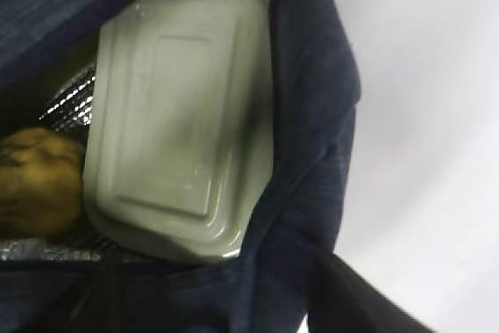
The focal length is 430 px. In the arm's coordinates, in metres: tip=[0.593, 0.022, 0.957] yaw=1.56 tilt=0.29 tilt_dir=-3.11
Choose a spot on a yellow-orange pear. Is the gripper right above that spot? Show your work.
Yellow-orange pear: at (11, 189)
Spot straight below the gripper: (215, 227)
Gap right in the image ≈ -0.094 m
Gap up in the image ≈ 0.018 m
Image right, in the arm's axes = (cos(yaw), sin(yaw)) = (cos(1.56), sin(1.56)) = (0.011, 1.000)
Image up, in the arm's axes = (-sin(yaw), cos(yaw)) = (-1.000, 0.011)
Move = gap right · image right + gap up · image up = -0.094 · (0.011, 1.000) + 0.018 · (-1.000, 0.011) = (-0.019, -0.094) m
Goal = tip + move = (0.593, 0.022) + (-0.019, -0.094) = (0.574, -0.072) m
Distance to move = √((-0.019)² + (-0.094)²) = 0.096 m
Lined up (within 0.02 m)? 0.096 ≥ 0.02, so no
